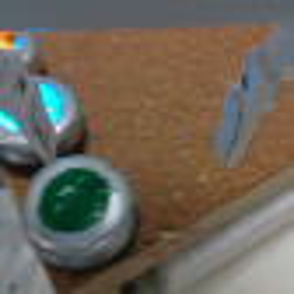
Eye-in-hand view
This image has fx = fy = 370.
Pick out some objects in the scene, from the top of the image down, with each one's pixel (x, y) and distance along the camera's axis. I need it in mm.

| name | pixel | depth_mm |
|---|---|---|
| round silver button | [8, 40] | 295 |
| round silver button | [61, 106] | 256 |
| round silver button | [78, 215] | 208 |

